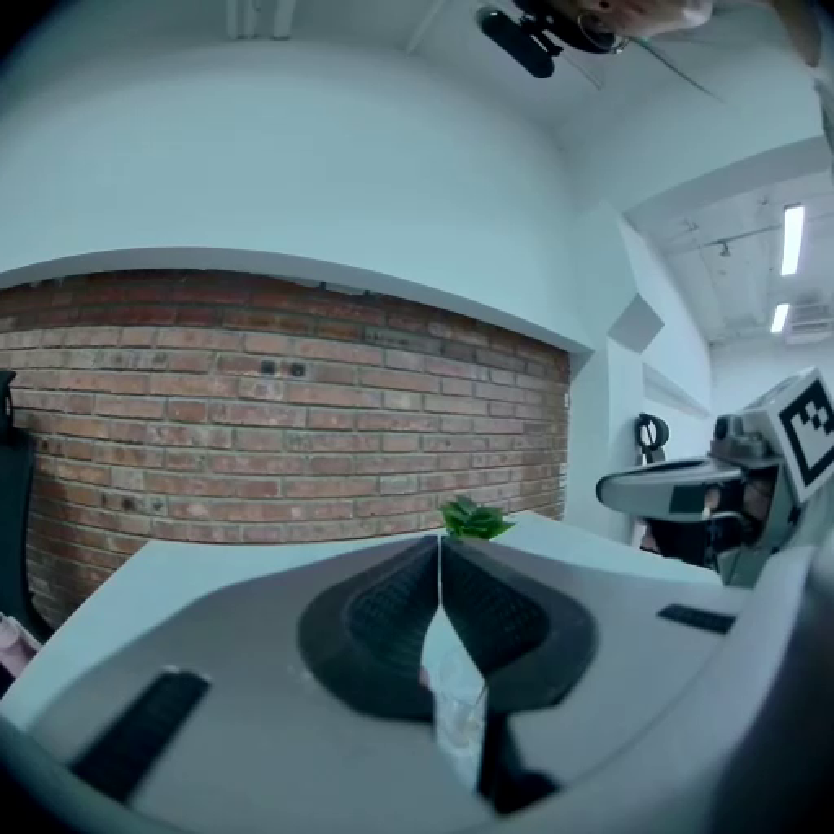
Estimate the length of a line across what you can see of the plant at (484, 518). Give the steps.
Actual size ≈ 14.4 cm
Opposite edges: (441, 513), (509, 521)
Size in the image = √((509 − 441)² + (521 − 513)²) = 68 px
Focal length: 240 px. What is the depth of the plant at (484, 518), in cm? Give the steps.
Depth = focal length × actual size ÷ size in the image = 240 × 14.4 ÷ 68 = 50.8 cm
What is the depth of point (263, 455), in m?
0.506
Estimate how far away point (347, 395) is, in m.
0.608
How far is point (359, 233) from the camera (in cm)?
48.7
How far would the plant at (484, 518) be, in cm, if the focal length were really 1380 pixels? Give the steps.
Depth = focal length × actual size ÷ size in the image = 1380 × 14.4 ÷ 68 = 292.2 cm
